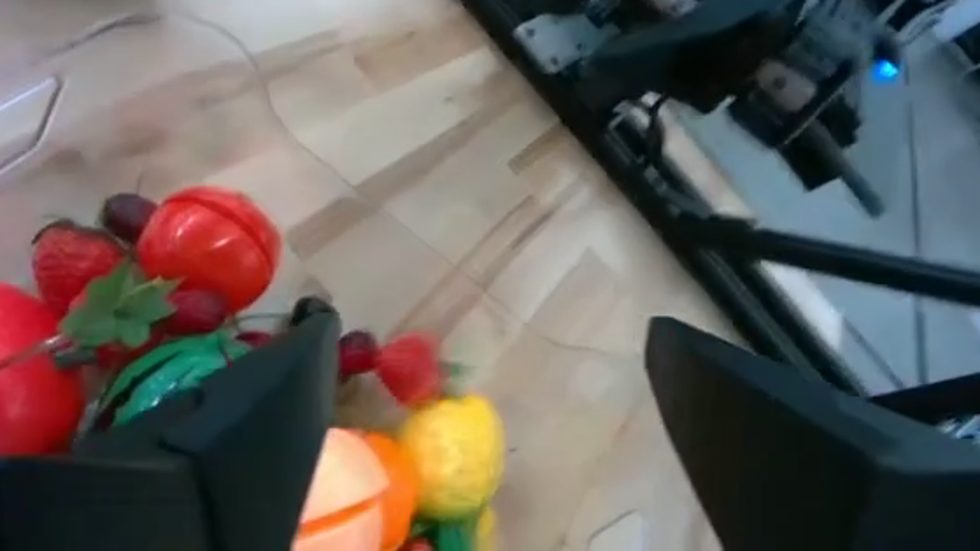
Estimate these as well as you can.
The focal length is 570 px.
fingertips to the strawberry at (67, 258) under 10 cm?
No.
